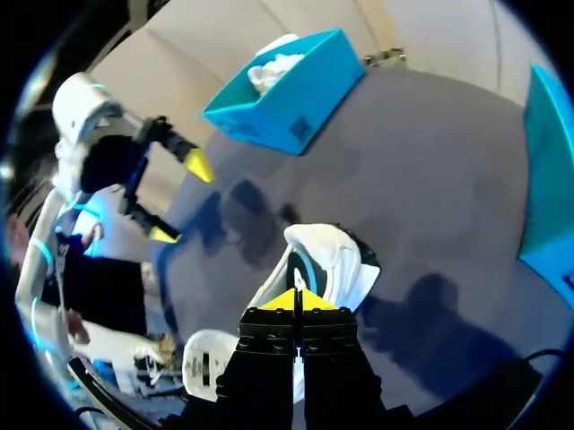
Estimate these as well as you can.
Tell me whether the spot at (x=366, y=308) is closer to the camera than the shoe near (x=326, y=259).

No.

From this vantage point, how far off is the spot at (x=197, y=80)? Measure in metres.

Roughly 1.104 m.

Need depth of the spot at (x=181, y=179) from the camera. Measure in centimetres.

Roughly 139.3 cm.

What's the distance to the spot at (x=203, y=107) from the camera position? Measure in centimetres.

Roughly 123.9 cm.

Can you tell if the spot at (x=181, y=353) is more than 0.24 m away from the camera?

Yes.

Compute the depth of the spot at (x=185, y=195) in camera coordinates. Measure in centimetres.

Roughly 63.4 cm.

